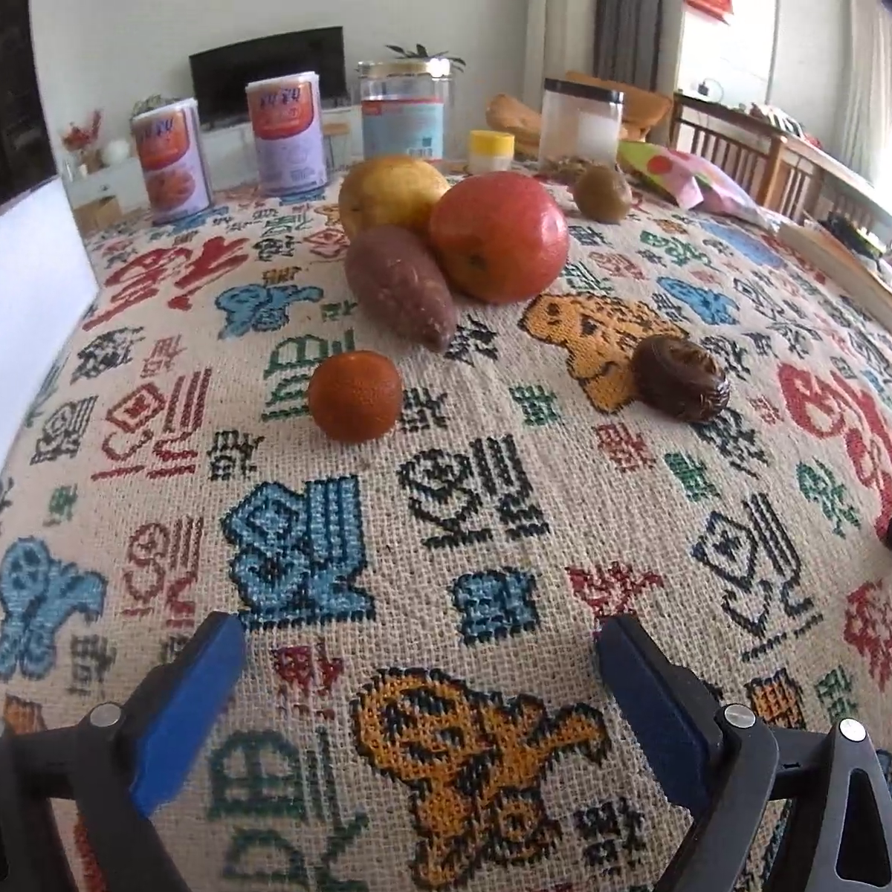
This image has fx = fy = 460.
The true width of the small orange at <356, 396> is 31 mm.
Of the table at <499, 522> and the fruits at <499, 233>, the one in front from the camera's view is the table.
